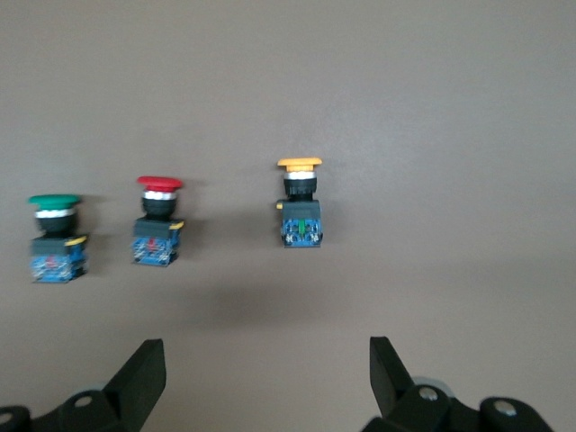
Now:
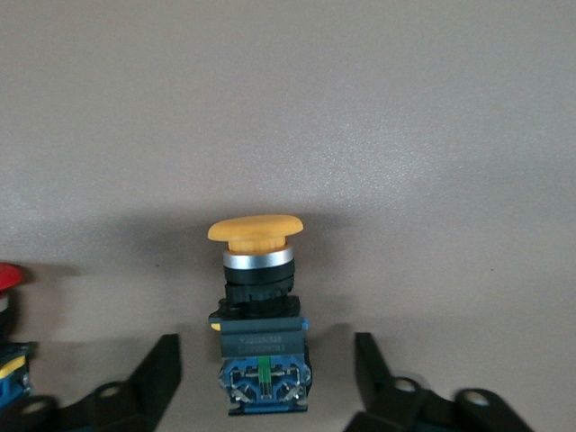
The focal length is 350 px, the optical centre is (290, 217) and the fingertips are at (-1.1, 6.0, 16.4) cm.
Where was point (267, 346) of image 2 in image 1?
[303, 215]
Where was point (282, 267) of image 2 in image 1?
[311, 179]
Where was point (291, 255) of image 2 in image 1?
[315, 174]
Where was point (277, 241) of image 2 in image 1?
[310, 167]
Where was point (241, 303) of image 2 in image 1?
[292, 195]
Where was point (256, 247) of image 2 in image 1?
[300, 169]
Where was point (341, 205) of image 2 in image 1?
[341, 155]
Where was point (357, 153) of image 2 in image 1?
[350, 129]
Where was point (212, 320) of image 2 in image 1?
[278, 203]
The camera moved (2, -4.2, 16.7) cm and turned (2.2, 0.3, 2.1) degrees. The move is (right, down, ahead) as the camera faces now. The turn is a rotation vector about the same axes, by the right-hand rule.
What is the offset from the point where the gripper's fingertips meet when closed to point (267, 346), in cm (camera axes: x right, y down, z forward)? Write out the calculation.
In image 1: (303, 215)
Lens distortion: small
With the camera's turn undone = (303, 215) rotated by (-2.2, -0.3, -2.1) degrees = (301, 228)
Shift in y = 228 - 346 = -118 px
Pixels from centre = 228 - 217 = 11 px
Depth = (focal length × move down - pixels from centre × move ahead) / shift = (350 × (-4.2) - 11 × 16.7) / (-118) = (-1470 - 183.7) / (-118) = -1653.7 / (-118) = 14.0 cm
Right of the camera = (x - centre x) × depth / focal length = (267 - 290) × 14.0 / 350 = -0.9 cm
Down from the camera = (y - centre y) × depth / focal length = (346 - 217) × 14.0 / 350 = 5.2 cm
From the fingertips = (right, down, depth) - fingertips = (-0.9, 5.2, 14.0) - (-1.1, 6.0, 16.4) = (0.2, -0.8, -2.4) cm
Would closing now pinch that exact spot? maybe
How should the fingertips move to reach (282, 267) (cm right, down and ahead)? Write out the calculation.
In image 1: (311, 179)
Lens distortion: small
With the camera's turn undone = (311, 179) rotated by (-2.2, -0.3, -2.1) degrees = (308, 192)
Shift in y = 192 - 267 = -75 px
Pixels from centre = 192 - 217 = -25 px
Depth = (focal length × move down - pixels from centre × move ahead) / shift = (350 × (-4.2) - (-25) × 16.7) / (-75) = (-1470 - (-417.5)) / (-75) = -1052.5 / (-75) = 14.0 cm
Right of the camera = (x - centre x) × depth / focal length = (282 - 290) × 14.0 / 350 = -0.3 cm
Down from the camera = (y - centre y) × depth / focal length = (267 - 217) × 14.0 / 350 = 2.0 cm
From the fingertips = (right, down, depth) - fingertips = (-0.3, 2.0, 14.0) - (-1.1, 6.0, 16.4) = (0.8, -4.0, -2.4) cm
Would closing now pinch that exact spot? no
